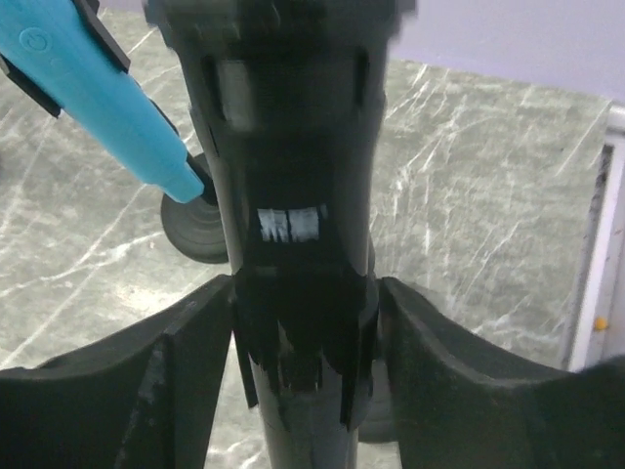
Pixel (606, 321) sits 0.30 m from the camera.
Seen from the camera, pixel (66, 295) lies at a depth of 0.39 m.
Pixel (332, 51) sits 0.08 m from the camera.
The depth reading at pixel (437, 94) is 0.39 m.
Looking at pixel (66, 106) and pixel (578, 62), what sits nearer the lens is pixel (66, 106).
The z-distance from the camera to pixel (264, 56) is 0.08 m.
